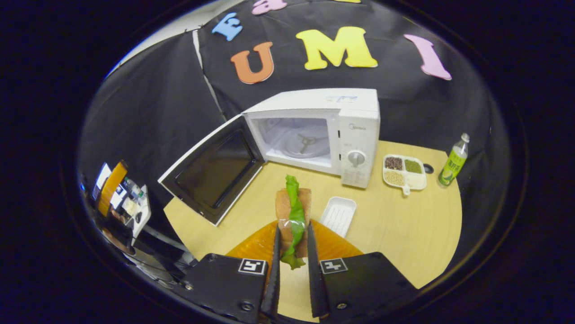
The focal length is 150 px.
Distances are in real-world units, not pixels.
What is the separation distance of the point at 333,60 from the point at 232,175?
2.239 ft

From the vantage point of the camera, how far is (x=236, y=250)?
8.0 cm

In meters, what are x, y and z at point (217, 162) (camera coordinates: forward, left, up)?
(0.402, 0.220, 0.010)

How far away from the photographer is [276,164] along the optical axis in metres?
0.586

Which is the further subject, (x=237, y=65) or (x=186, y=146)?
(x=186, y=146)

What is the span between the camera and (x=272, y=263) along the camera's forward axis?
6.9 cm

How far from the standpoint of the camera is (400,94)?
0.400 metres

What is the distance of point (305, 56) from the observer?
485 mm

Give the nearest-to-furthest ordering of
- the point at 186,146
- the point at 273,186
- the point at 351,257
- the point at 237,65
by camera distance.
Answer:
the point at 351,257 → the point at 273,186 → the point at 237,65 → the point at 186,146

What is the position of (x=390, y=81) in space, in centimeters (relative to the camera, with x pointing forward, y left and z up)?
(38.7, -42.3, 39.5)

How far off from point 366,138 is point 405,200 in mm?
248

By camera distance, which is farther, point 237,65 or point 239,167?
point 237,65

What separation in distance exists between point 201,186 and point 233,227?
0.173m

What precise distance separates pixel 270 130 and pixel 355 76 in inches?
18.46

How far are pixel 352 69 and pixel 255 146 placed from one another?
562 millimetres

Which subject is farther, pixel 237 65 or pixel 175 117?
pixel 175 117

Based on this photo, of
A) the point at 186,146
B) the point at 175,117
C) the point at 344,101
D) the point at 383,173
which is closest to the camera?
the point at 344,101

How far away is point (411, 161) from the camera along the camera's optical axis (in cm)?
38.7

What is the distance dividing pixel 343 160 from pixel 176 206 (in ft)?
2.470

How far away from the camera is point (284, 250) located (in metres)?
0.104

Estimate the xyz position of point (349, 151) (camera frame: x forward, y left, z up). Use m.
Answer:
(0.316, -0.142, 0.035)

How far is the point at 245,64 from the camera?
0.606 m

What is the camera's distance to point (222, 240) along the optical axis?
0.345 meters
